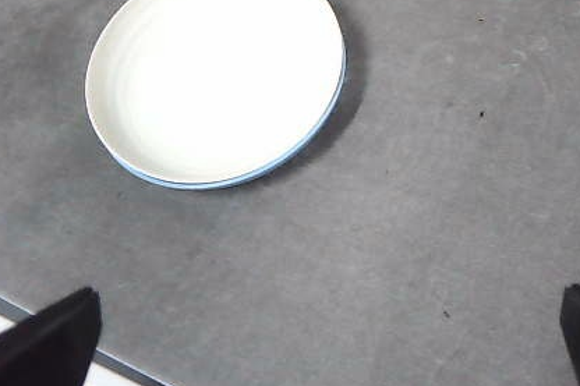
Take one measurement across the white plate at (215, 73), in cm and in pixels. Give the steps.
Actual span: about 19.9 cm
Edge pixels: (100, 137), (331, 9)
Apparent span = sqrt((331 - 100)^2 + (137 - 9)^2) = 264 px
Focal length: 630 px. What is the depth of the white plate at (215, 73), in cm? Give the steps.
Depth = focal length * actual span / apparent span = 630 * 19.9 / 264 = 47.5 cm
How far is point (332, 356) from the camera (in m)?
0.39
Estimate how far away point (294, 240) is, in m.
0.43
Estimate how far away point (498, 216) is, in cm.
41.0
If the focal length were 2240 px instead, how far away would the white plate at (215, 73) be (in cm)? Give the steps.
Depth = focal length * actual span / apparent span = 2240 * 19.9 / 264 = 168.8 cm
